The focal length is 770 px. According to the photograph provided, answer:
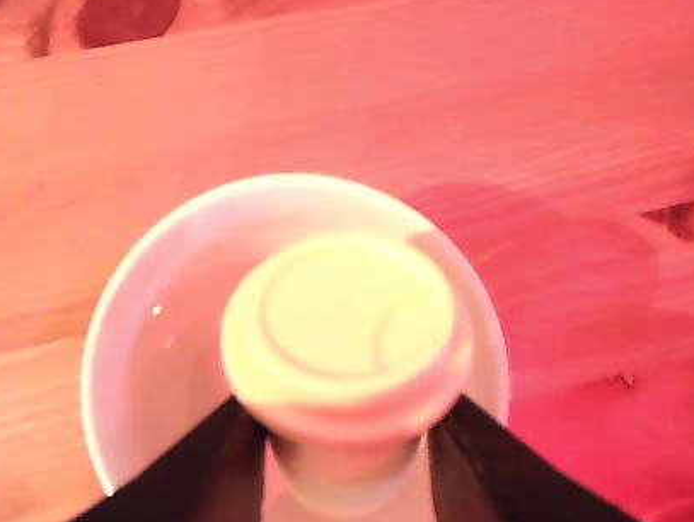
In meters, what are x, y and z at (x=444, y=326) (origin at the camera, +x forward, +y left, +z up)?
(0.098, -0.012, -0.008)

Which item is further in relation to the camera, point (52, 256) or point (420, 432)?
point (52, 256)

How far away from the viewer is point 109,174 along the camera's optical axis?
9.28 inches

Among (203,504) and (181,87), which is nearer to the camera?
(203,504)

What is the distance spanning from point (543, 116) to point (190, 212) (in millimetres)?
150

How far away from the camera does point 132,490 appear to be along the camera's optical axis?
0.095 metres

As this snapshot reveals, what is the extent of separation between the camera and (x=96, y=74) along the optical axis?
24.4 cm

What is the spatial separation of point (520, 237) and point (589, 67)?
6.6 centimetres

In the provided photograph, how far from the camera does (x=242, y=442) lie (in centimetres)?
11.1

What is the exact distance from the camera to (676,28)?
267 millimetres

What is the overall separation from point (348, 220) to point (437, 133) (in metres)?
0.108

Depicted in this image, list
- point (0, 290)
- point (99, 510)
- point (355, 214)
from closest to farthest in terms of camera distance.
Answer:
point (99, 510), point (355, 214), point (0, 290)

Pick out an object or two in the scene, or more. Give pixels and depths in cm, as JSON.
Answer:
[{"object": "coffee capsule", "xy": [343, 343], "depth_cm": 9.7}]

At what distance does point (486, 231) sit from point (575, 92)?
0.190 ft

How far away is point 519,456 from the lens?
10.2 centimetres

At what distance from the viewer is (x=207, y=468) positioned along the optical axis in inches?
3.93

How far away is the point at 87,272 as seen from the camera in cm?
22.7

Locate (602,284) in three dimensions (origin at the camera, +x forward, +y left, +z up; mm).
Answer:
(241, -77, -7)
